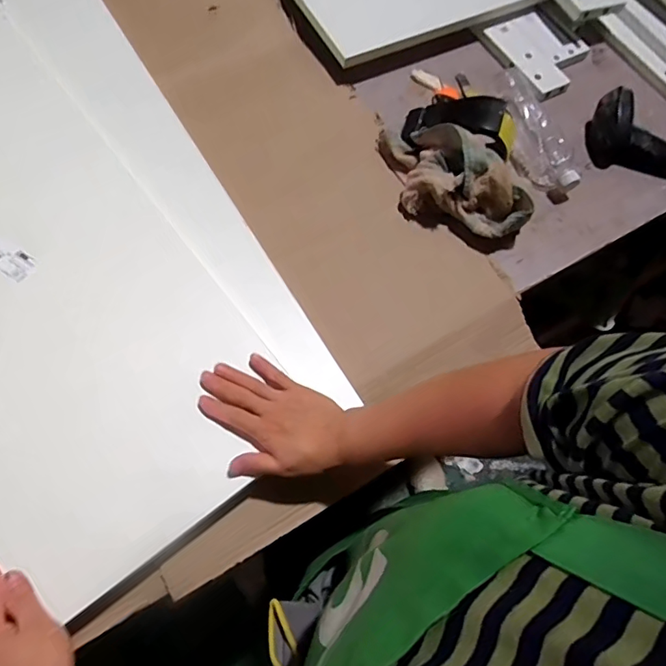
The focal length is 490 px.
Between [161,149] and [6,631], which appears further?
[161,149]

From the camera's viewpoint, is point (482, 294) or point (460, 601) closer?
point (460, 601)

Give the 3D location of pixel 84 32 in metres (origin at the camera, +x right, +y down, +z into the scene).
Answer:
(-0.386, -0.464, 0.759)

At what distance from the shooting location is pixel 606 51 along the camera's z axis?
90.3 centimetres

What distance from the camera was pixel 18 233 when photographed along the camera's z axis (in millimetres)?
607

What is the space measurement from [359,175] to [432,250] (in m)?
0.16

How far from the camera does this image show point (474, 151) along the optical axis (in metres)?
0.65

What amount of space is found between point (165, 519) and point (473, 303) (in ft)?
1.70

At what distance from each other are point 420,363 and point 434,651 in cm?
43.4

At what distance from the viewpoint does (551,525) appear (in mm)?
224

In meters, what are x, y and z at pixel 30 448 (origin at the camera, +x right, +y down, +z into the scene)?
(-0.387, 0.148, 0.612)

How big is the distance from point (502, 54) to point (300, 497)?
2.613ft

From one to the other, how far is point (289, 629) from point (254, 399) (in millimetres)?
238

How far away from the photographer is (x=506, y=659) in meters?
0.20

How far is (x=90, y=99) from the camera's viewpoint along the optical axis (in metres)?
0.69

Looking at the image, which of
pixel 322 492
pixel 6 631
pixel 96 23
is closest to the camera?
pixel 6 631

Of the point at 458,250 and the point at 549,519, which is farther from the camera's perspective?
the point at 458,250

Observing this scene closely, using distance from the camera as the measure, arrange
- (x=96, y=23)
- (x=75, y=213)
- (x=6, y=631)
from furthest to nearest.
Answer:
(x=96, y=23) > (x=75, y=213) > (x=6, y=631)

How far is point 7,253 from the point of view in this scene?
596 mm

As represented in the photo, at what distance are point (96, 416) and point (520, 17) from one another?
3.135 ft

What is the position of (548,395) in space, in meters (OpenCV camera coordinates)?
(0.130, 0.038, 0.300)

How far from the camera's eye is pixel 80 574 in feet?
1.98

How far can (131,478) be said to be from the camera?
0.67 meters
